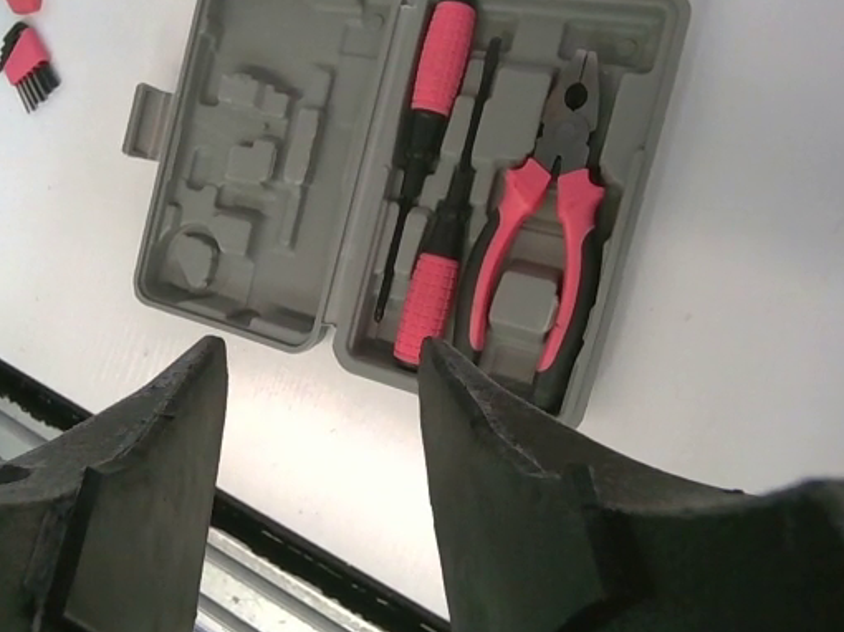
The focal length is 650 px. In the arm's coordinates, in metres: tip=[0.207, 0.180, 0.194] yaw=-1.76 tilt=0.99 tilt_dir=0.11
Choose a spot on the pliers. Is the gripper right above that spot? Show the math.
Pliers: at (558, 159)
Going straight down, the gripper lands at: (463, 323)
Offset right in the image ≈ 0.042 m
Offset up in the image ≈ 0.074 m
Image right, in the arm's axes = (cos(yaw), sin(yaw)) = (cos(-1.76), sin(-1.76)) = (-0.188, -0.982)
Image up, in the arm's axes = (-sin(yaw), cos(yaw)) = (0.982, -0.188)
Move = offset right × image right + offset up × image up = 0.042 × (-0.188, -0.982) + 0.074 × (0.982, -0.188) = (0.065, -0.055) m
New position = tip + move = (0.207, 0.180) + (0.065, -0.055) = (0.272, 0.125) m
Distance to move = √(0.065² + (-0.055)²) = 0.085 m
Lined up (within 0.02 m)? 0.085 ≥ 0.02, so no
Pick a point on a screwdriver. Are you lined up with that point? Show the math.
Screwdriver: at (447, 43)
Going straight down, the gripper lands at: (463, 323)
Offset right in the image ≈ -0.007 m
Offset up in the image ≈ 0.133 m
Image right, in the arm's axes = (cos(yaw), sin(yaw)) = (cos(-1.76), sin(-1.76)) = (-0.188, -0.982)
Image up, in the arm's axes = (-sin(yaw), cos(yaw)) = (0.982, -0.188)
Move = offset right × image right + offset up × image up = -0.007 × (-0.188, -0.982) + 0.133 × (0.982, -0.188) = (0.132, -0.018) m
New position = tip + move = (0.207, 0.180) + (0.132, -0.018) = (0.339, 0.162) m
Distance to move = √(0.132² + (-0.018)²) = 0.133 m
Lined up (within 0.02 m)? 0.133 ≥ 0.02, so no
